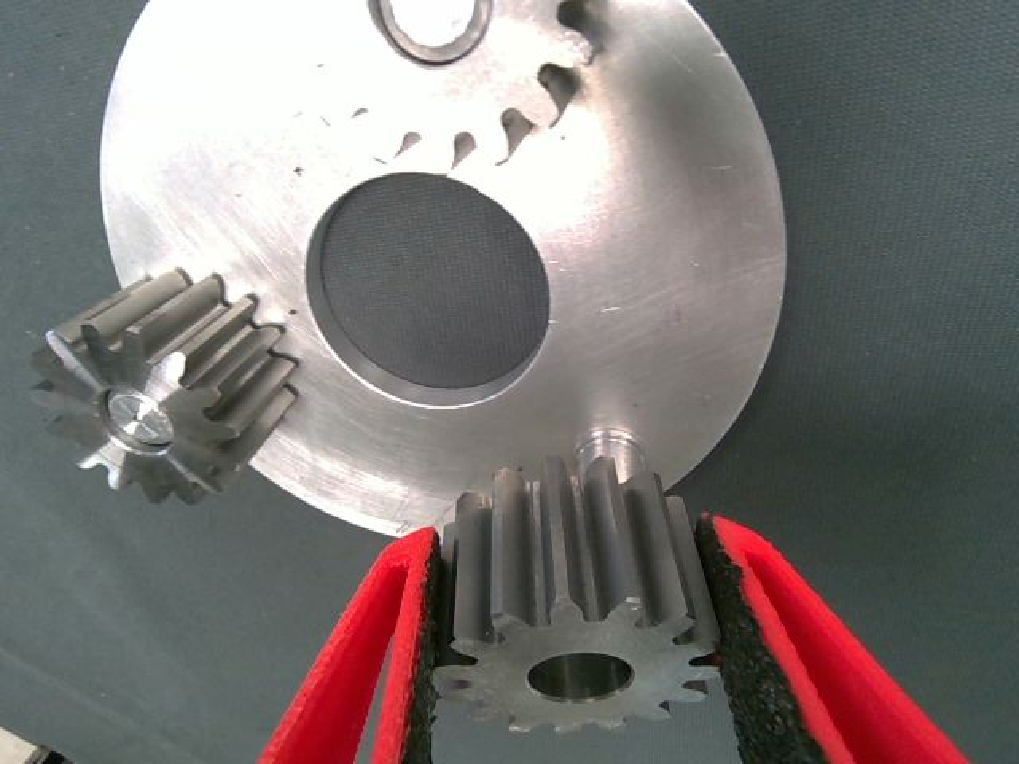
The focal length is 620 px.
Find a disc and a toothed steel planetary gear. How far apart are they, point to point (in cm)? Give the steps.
Disc: pixel (602, 120), depth ≈ 9.9 cm
Toothed steel planetary gear: pixel (164, 382), depth ≈ 10.5 cm
Offset across the image ≈ 8.6 cm
Depth offset = 10.5 − 9.9 = 0.6 cm
Total distance = √(offset across the image² + depth offset²) = √(8.6² + 0.6²) = 8.6 cm
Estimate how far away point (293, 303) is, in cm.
12.3
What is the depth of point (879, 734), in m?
0.061
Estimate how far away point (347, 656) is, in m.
0.071
